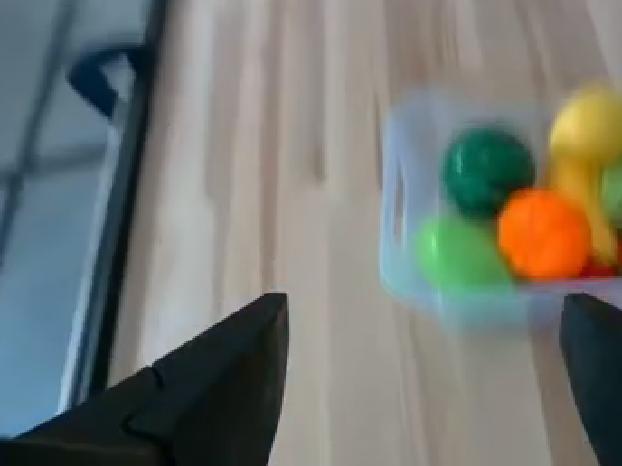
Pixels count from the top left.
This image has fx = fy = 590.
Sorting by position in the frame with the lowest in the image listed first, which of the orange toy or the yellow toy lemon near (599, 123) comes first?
the orange toy
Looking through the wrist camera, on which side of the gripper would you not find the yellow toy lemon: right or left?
left
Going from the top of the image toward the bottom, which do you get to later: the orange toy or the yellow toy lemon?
the orange toy
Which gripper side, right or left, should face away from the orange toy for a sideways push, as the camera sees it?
left
